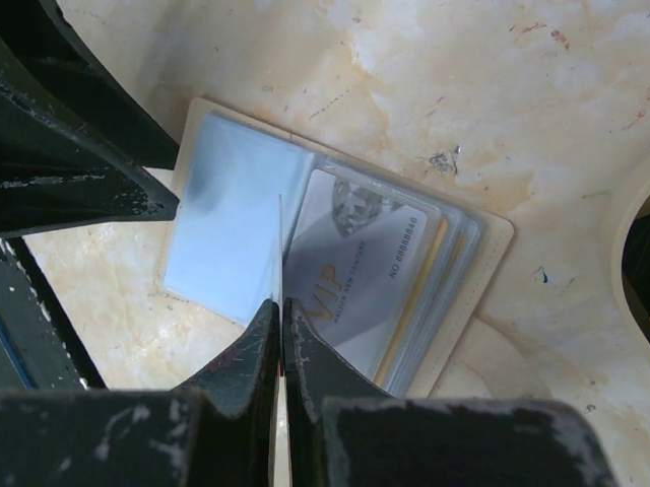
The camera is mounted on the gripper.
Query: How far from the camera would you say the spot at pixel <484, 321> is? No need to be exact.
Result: ~7 inches.
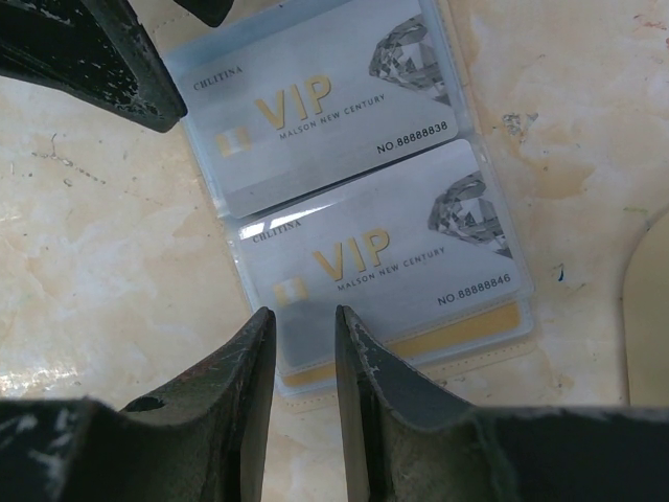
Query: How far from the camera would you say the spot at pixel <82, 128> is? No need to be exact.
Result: ~7 inches.
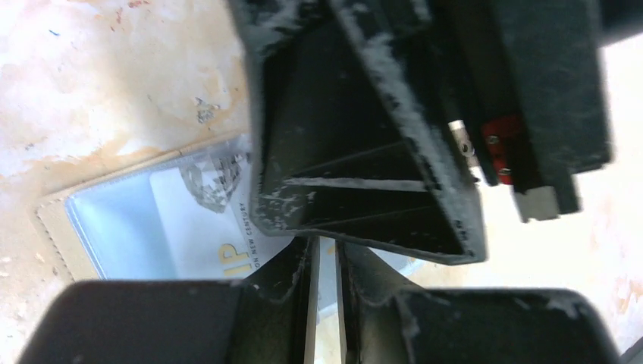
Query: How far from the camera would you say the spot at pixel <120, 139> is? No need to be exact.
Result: ~6 inches.
